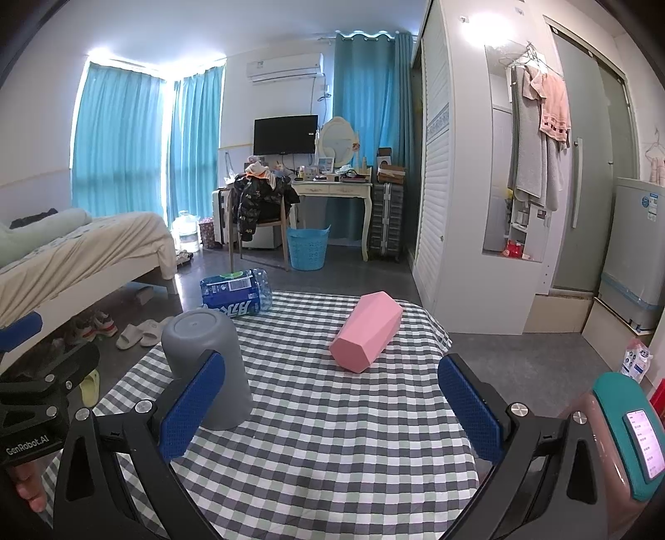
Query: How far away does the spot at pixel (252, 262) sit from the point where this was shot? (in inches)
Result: 86.4 inches
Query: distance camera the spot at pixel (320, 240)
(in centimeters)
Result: 198.6 centimeters
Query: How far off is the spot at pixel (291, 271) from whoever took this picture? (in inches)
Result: 80.2 inches
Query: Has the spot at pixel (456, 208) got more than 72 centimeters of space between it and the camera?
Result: Yes
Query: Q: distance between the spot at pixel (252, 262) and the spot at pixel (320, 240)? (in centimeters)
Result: 66.9 centimeters
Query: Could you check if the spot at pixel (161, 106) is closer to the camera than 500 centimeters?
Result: Yes
